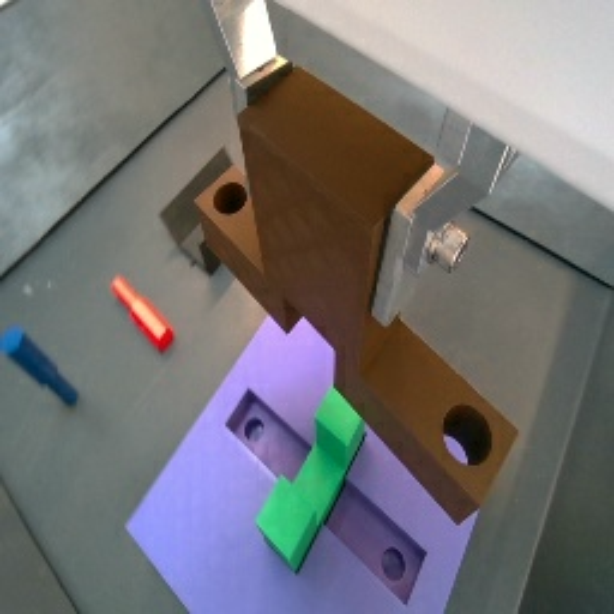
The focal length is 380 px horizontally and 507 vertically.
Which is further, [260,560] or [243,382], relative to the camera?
[243,382]

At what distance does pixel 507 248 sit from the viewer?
469 millimetres

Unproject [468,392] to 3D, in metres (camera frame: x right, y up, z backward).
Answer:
(0.077, -0.028, -0.171)

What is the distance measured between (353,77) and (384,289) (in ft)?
1.63

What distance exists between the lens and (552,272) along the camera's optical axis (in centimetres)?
45.0

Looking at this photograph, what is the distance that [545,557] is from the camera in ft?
1.05

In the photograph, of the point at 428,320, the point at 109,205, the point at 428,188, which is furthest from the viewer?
the point at 109,205

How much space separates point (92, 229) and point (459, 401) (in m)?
0.53

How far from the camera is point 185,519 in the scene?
309 mm

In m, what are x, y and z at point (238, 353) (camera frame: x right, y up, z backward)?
(-0.070, -0.038, -0.433)

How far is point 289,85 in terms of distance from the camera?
5.84 inches

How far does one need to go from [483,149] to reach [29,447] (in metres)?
0.48

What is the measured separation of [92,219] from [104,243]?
0.05 meters

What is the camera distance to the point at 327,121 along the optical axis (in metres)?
0.14

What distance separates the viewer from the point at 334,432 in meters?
0.28

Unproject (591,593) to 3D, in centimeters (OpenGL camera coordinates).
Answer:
(20.9, -15.3, -26.8)

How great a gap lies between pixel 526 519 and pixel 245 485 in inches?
10.13

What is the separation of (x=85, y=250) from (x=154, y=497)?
32.0 centimetres

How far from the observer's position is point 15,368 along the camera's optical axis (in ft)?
1.46

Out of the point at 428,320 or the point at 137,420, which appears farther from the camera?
the point at 428,320

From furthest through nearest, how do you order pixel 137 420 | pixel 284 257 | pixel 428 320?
pixel 428 320, pixel 137 420, pixel 284 257

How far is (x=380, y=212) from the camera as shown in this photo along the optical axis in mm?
117
